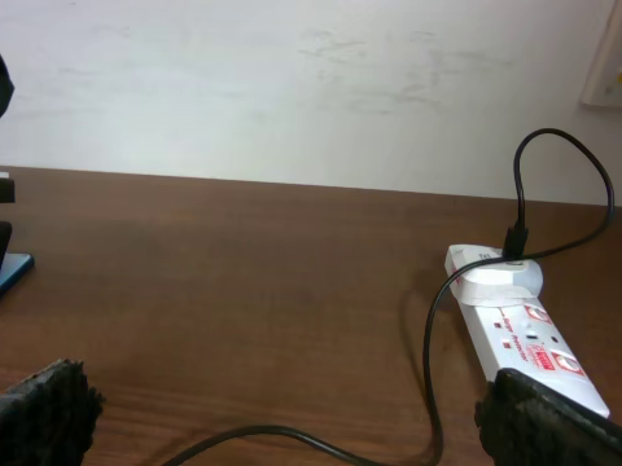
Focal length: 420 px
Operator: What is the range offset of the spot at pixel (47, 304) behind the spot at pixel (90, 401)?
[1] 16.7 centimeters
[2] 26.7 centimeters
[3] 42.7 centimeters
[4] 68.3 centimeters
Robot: 2
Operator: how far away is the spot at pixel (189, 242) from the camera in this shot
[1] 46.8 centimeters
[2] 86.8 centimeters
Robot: 1
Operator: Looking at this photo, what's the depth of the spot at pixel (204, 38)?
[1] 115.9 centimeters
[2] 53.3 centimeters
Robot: 2
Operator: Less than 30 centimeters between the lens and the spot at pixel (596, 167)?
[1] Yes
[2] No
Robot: 2
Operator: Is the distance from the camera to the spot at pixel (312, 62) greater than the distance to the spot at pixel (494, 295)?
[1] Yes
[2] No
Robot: 1
